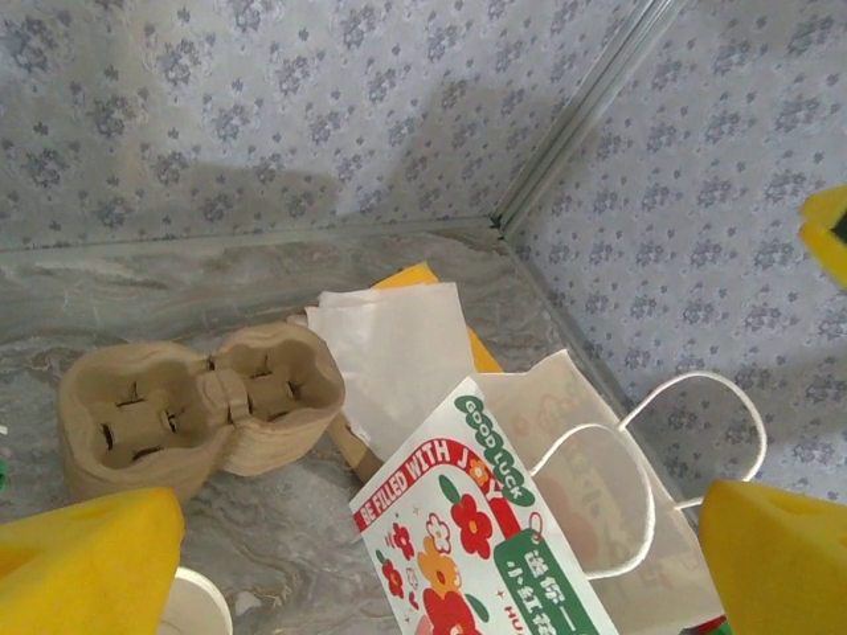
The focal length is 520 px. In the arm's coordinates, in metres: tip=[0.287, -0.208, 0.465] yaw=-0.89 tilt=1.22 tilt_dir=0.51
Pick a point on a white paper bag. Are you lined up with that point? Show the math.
White paper bag: at (503, 529)
Where the gripper would land if it went straight down: below the image
Gap right in the image ≈ 0.154 m
Gap up in the image ≈ 0.095 m
Image right, in the arm's axes = (cos(yaw), sin(yaw)) = (cos(-0.89), sin(-0.89)) = (0.629, -0.777)
Image up, in the arm's axes = (-sin(yaw), cos(yaw)) = (0.777, 0.629)
Move = gap right × image right + gap up × image up = 0.154 × (0.629, -0.777) + 0.095 × (0.777, 0.629) = (0.171, -0.060) m
Goal = tip + move = (0.287, -0.208) + (0.171, -0.060) = (0.458, -0.268) m
Distance to move = √(0.171² + (-0.060)²) = 0.181 m
Lined up (within 0.02 m)? 0.181 ≥ 0.02, so no
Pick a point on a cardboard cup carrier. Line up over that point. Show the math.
Cardboard cup carrier: at (199, 404)
Where the gripper would land if it went straight down: below the image
Gap right in the image ≈ -0.062 m
Gap up in the image ≈ 0.187 m
Image right, in the arm's axes = (cos(yaw), sin(yaw)) = (cos(-0.89), sin(-0.89)) = (0.629, -0.777)
Image up, in the arm's axes = (-sin(yaw), cos(yaw)) = (0.777, 0.629)
Move = gap right × image right + gap up × image up = -0.062 × (0.629, -0.777) + 0.187 × (0.777, 0.629) = (0.106, 0.166) m
Goal = tip + move = (0.287, -0.208) + (0.106, 0.166) = (0.393, -0.042) m
Distance to move = √(0.106² + 0.166²) = 0.197 m
Lined up before moving (within 0.02 m)? 0.197 ≥ 0.02, so no
